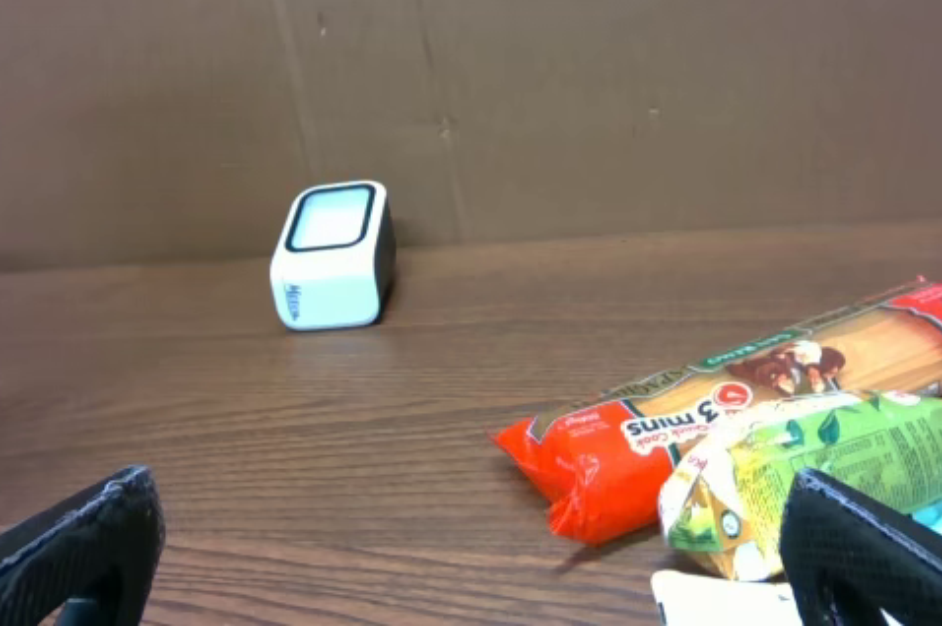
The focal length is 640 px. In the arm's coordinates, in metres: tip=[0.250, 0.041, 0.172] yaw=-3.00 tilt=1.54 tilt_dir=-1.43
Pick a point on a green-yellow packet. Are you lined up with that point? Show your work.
Green-yellow packet: at (879, 439)
Going straight down, the gripper lands: below the image
Offset right in the image ≈ 0.156 m
Offset up in the image ≈ 0.140 m
Image right, in the arm's axes = (cos(yaw), sin(yaw)) = (cos(-3.00), sin(-3.00)) = (-0.990, -0.141)
Image up, in the arm's axes = (-sin(yaw), cos(yaw)) = (0.141, -0.990)
Move = offset right * image right + offset up * image up = 0.156 * (-0.990, -0.141) + 0.140 * (0.141, -0.990) = (-0.135, -0.161) m
Goal = tip + move = (0.250, 0.041) + (-0.135, -0.161) = (0.115, -0.120) m
Length of the move = sqrt((-0.135)^2 + (-0.161)^2) = 0.210 m
Lined up (within 0.02 m)? 0.210 >= 0.02, so no
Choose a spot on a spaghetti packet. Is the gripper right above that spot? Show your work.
Spaghetti packet: at (923, 337)
Going straight down, the gripper lands: below the image
Offset right in the image ≈ 0.232 m
Offset up in the image ≈ 0.230 m
Image right, in the arm's axes = (cos(yaw), sin(yaw)) = (cos(-3.00), sin(-3.00)) = (-0.990, -0.141)
Image up, in the arm's axes = (-sin(yaw), cos(yaw)) = (0.141, -0.990)
Move = offset right * image right + offset up * image up = 0.232 * (-0.990, -0.141) + 0.230 * (0.141, -0.990) = (-0.197, -0.260) m
Goal = tip + move = (0.250, 0.041) + (-0.197, -0.260) = (0.053, -0.219) m
Length of the move = sqrt((-0.197)^2 + (-0.260)^2) = 0.326 m
Lined up (within 0.02 m)? 0.326 >= 0.02, so no
